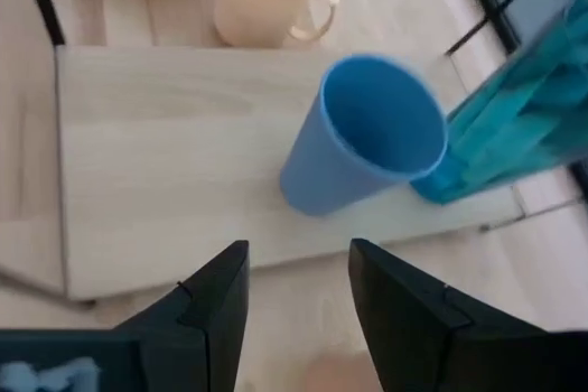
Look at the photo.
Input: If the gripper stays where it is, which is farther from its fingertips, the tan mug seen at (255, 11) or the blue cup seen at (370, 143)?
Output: tan mug
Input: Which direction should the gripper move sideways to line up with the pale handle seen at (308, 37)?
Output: right
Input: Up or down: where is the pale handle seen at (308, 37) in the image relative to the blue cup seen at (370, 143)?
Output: up
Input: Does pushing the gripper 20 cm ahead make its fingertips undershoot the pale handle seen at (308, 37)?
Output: Yes
